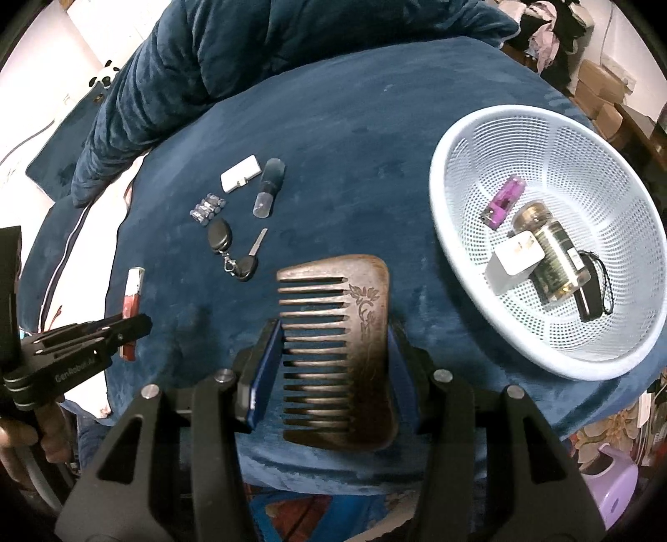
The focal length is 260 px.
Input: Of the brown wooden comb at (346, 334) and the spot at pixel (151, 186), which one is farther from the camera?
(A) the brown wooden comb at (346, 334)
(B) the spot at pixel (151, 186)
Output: B
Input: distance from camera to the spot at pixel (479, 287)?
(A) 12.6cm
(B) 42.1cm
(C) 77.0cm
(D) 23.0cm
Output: A
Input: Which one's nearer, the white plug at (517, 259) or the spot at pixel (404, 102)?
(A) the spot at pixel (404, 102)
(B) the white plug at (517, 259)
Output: B
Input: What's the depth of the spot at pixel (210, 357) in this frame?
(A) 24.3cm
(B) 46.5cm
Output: A
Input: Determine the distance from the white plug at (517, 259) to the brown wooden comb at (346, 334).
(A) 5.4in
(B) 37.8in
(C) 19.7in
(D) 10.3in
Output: A
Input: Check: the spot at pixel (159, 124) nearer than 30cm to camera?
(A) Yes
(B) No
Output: B
